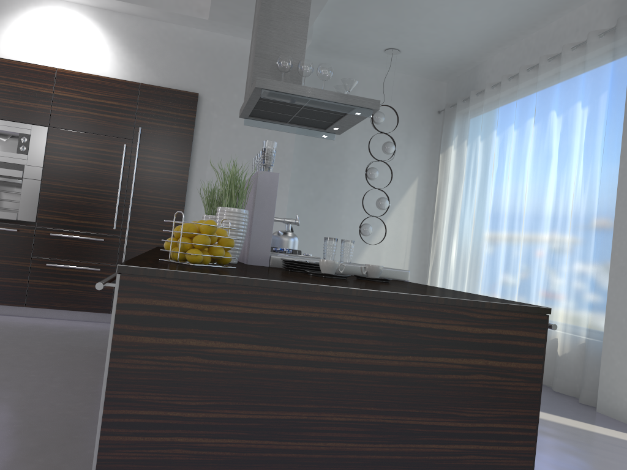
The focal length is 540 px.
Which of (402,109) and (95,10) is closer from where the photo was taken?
(95,10)

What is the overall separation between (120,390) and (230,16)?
480cm

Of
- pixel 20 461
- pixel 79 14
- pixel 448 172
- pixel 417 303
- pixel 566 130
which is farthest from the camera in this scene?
pixel 448 172

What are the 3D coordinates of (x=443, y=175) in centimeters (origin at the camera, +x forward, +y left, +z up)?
(709, -170, 78)

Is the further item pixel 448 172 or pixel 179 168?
pixel 448 172

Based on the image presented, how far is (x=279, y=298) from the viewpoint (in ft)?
4.83

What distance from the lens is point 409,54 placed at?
261 inches

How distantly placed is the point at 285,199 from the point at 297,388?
4647 millimetres

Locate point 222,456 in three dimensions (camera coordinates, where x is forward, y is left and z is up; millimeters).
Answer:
(1430, 240, -583)

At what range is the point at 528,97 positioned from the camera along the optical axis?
18.2ft

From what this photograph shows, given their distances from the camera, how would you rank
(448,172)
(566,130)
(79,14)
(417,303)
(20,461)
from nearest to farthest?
(417,303)
(20,461)
(566,130)
(79,14)
(448,172)

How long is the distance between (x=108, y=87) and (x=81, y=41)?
54 centimetres

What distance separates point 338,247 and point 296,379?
18.5 ft

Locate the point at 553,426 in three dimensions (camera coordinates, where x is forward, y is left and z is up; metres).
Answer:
(3.52, -1.56, -1.25)

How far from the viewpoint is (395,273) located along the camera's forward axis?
2.72 metres

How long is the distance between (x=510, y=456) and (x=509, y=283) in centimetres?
407

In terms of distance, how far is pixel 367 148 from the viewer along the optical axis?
721 cm

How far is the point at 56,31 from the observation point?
216 inches

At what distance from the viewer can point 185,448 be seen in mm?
1408

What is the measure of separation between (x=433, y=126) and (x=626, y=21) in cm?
323

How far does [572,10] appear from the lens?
5118 millimetres

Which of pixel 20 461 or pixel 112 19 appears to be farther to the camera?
pixel 112 19

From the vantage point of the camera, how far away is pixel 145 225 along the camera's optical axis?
562cm
